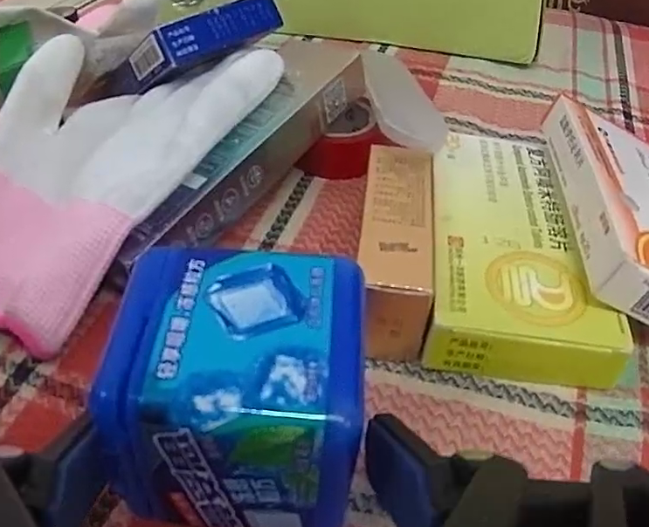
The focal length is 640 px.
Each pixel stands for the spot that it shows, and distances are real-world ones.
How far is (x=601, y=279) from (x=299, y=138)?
0.447 ft

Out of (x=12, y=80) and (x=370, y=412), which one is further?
(x=12, y=80)

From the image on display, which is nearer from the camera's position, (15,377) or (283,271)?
(283,271)

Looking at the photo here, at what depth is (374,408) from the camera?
191 millimetres

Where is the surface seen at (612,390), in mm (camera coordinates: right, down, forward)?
(96, 41, 196)

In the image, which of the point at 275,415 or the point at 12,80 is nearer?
the point at 275,415

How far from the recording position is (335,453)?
0.12 metres

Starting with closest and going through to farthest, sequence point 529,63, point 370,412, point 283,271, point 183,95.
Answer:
point 283,271 < point 370,412 < point 183,95 < point 529,63

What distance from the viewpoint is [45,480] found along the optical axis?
9.0 cm

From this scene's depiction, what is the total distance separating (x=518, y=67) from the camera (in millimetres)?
378

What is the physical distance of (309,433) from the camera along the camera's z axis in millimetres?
113

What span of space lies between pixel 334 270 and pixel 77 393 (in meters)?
0.10

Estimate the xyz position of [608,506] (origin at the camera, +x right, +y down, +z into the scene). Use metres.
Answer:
(0.040, 0.033, 0.078)

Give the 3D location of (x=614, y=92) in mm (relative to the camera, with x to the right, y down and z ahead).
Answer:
(179, -102, 359)

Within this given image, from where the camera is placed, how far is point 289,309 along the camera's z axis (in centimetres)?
13.2

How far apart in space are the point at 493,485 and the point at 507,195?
0.17 meters

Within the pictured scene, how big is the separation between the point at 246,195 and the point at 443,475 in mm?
172

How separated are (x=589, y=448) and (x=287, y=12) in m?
0.33

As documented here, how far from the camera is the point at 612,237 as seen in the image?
7.62 inches

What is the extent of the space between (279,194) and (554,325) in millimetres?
131

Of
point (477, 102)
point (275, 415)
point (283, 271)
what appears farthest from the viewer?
point (477, 102)

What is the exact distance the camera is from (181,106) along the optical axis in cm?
24.4

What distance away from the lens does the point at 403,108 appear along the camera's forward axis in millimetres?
267
